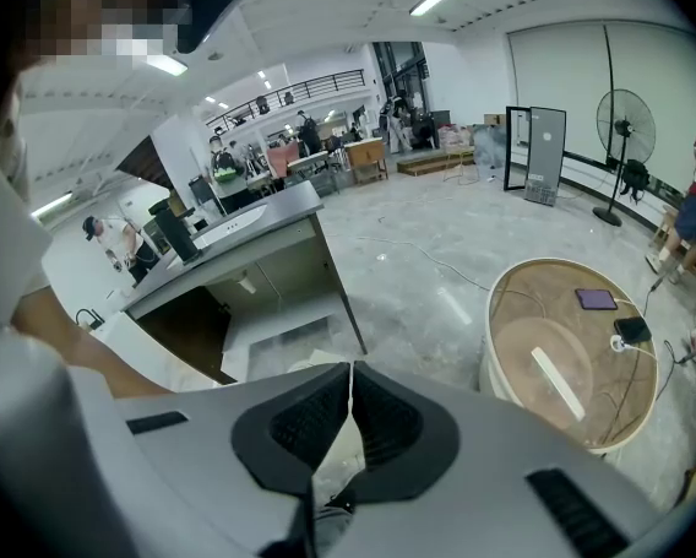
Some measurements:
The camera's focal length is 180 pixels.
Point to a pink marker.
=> I can't find the pink marker in this picture.
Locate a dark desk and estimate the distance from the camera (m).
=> (239,250), 0.45 meters
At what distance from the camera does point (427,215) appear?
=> 1.78 meters
